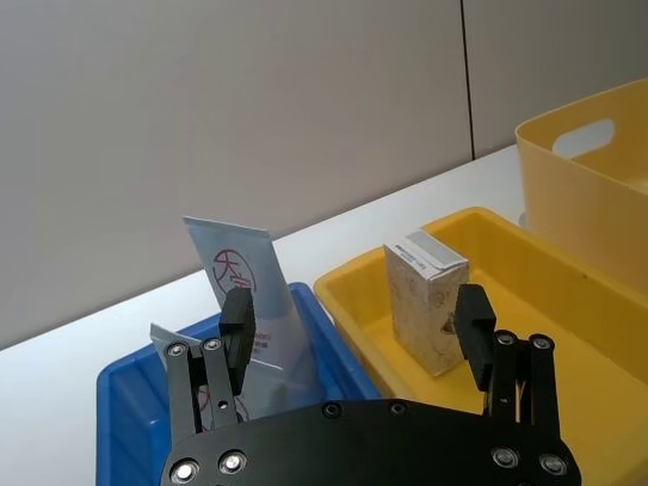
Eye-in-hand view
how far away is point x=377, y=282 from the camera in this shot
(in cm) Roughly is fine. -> About 42 cm from the camera.
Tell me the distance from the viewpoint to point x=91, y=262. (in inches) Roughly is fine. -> Its depth is about 21 in.
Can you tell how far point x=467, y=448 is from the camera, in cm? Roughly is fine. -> It's about 11 cm away.
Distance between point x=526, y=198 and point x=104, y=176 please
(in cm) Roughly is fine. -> It comes to 43 cm.
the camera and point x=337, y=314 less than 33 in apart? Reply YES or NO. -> YES
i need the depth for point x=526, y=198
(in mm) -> That's 451 mm.
